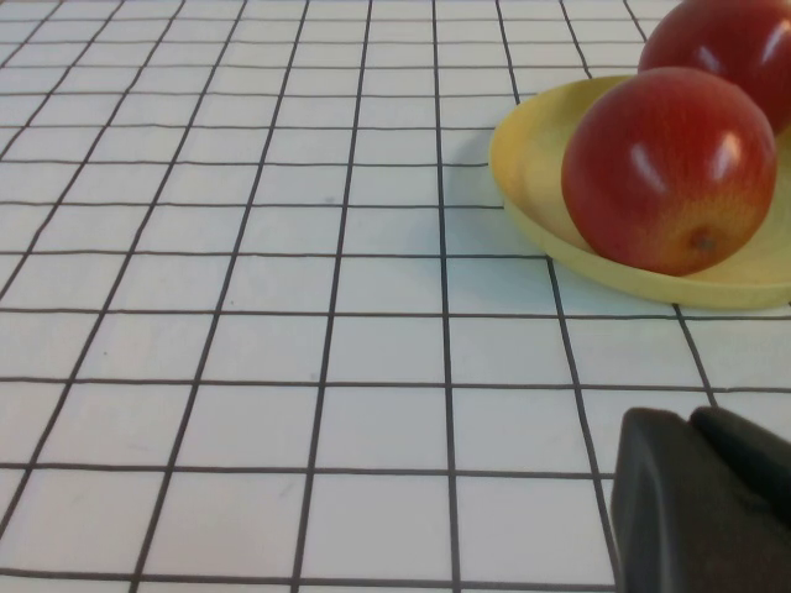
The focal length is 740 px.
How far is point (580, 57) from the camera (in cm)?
48.8
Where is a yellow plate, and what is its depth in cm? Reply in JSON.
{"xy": [528, 142], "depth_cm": 39.7}
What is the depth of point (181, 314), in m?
0.314
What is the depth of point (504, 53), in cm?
49.6
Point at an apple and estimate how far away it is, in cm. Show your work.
Location: (669, 176)
Edges: (566, 149), (772, 190)
Size in pixels = sqrt((772 - 566)^2 + (190 - 149)^2) = 210 px
Physical size: about 7.9 cm
Distance = focal length * physical size / size in pixels = 740 * 7.9 / 210 = 27.8 cm
